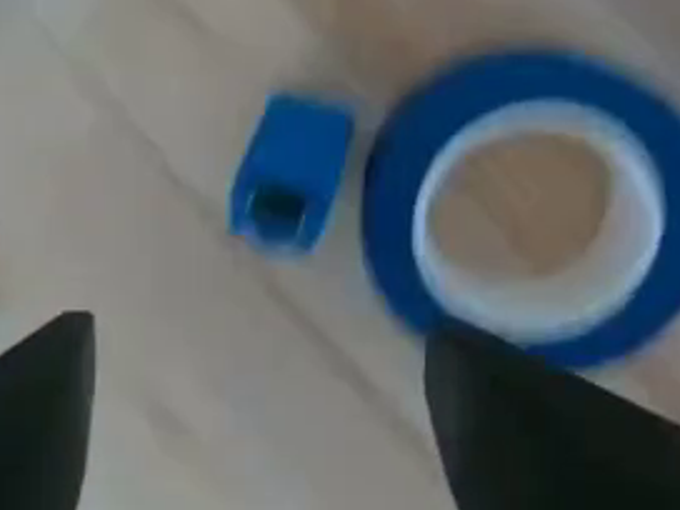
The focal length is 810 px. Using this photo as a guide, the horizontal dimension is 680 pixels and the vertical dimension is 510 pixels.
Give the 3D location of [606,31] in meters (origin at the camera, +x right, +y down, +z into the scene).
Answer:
(0.050, -0.044, 0.168)

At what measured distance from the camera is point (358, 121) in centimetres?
17.5

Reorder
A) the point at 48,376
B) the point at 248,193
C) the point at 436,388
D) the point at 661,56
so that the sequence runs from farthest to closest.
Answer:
1. the point at 661,56
2. the point at 248,193
3. the point at 436,388
4. the point at 48,376

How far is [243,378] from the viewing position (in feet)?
0.644

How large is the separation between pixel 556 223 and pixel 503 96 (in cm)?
4.2

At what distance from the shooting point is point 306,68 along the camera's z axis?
0.172 m

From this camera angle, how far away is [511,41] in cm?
16.9

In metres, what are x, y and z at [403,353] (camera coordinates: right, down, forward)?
(0.013, 0.022, 0.192)

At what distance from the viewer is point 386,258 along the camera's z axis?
0.521ft

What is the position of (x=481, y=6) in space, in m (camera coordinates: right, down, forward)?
(0.027, -0.049, 0.167)

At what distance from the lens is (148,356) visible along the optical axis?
0.642 ft

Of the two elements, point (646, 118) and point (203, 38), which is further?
point (203, 38)

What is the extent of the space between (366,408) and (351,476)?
0.019m

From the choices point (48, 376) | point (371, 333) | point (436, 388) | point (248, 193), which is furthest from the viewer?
point (371, 333)

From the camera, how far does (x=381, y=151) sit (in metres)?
0.156

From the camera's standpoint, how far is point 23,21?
170 millimetres

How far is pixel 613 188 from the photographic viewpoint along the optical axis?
0.584 ft

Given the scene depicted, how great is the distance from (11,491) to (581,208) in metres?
0.139

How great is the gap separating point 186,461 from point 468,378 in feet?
0.423

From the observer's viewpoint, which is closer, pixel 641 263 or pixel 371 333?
pixel 641 263

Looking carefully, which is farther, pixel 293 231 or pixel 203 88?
pixel 203 88

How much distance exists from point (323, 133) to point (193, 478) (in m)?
0.100

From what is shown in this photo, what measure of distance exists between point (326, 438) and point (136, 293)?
0.057 m
